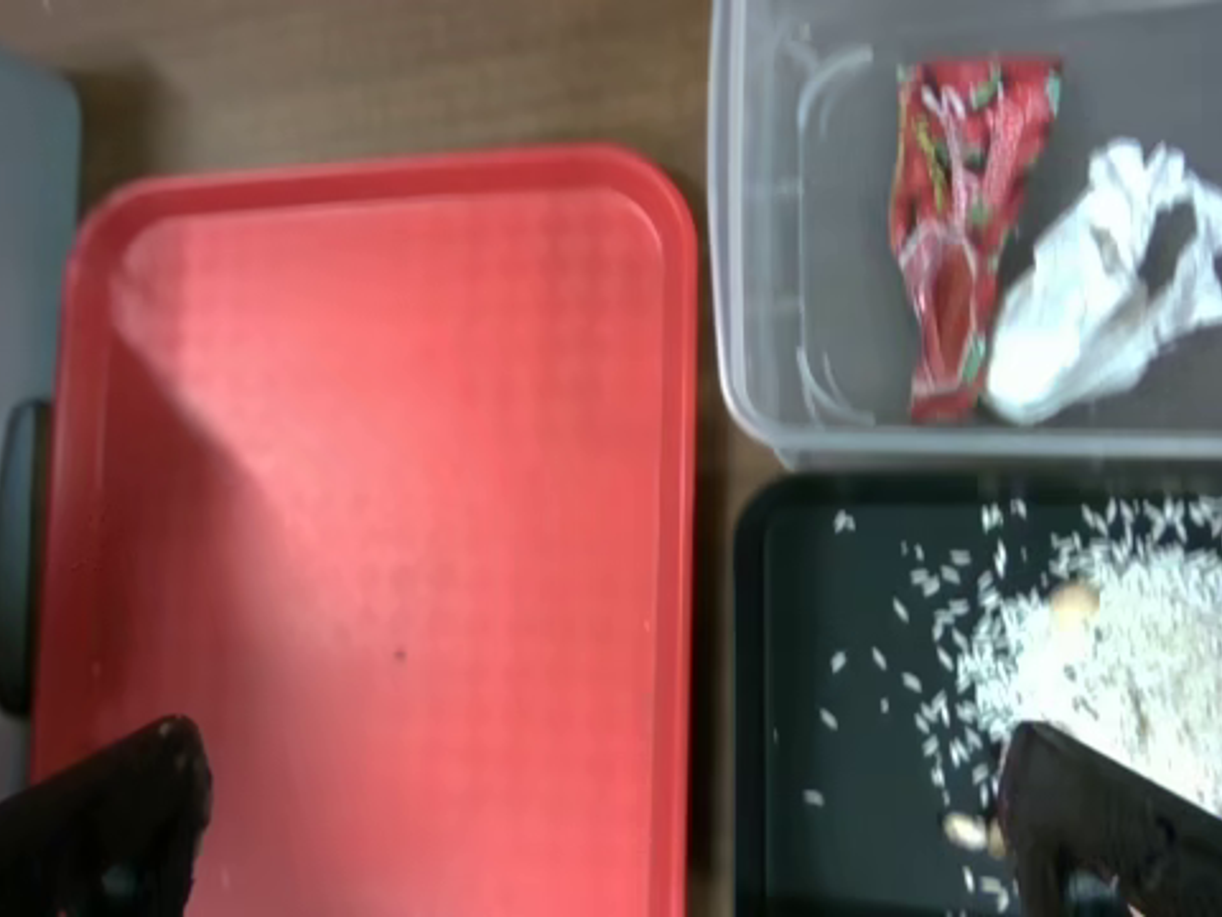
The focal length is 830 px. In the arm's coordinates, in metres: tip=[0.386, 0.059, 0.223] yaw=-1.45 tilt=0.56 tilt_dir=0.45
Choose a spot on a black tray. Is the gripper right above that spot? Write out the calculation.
Black tray: pixel (815, 587)
Going straight down, the gripper lands at: (724, 604)
Error right in the image ≈ 0.034 m
Error up in the image ≈ 0.008 m
Image right, in the arm's axes = (cos(yaw), sin(yaw)) = (cos(-1.45), sin(-1.45)) = (0.121, -0.993)
Image up, in the arm's axes = (-sin(yaw), cos(yaw)) = (0.993, 0.121)
Move = error right · image right + error up · image up = 0.034 · (0.121, -0.993) + 0.008 · (0.993, 0.121) = (0.012, -0.033) m
New position = tip + move = (0.386, 0.059) + (0.012, -0.033) = (0.398, 0.026) m
Distance to move = √(0.012² + (-0.033)²) = 0.035 m
Lined up (within 0.02 m)? 0.035 ≥ 0.02, so no
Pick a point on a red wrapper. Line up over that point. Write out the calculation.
Red wrapper: pixel (968, 205)
Going straight down, the gripper lands at: (724, 604)
Error right in the image ≈ 0.090 m
Error up in the image ≈ 0.145 m
Image right, in the arm's axes = (cos(yaw), sin(yaw)) = (cos(-1.45), sin(-1.45)) = (0.121, -0.993)
Image up, in the arm's axes = (-sin(yaw), cos(yaw)) = (0.993, 0.121)
Move = error right · image right + error up · image up = 0.090 · (0.121, -0.993) + 0.145 · (0.993, 0.121) = (0.155, -0.072) m
New position = tip + move = (0.386, 0.059) + (0.155, -0.072) = (0.541, -0.013) m
Distance to move = √(0.155² + (-0.072)²) = 0.171 m
Lined up before moving (within 0.02 m)? 0.171 ≥ 0.02, so no
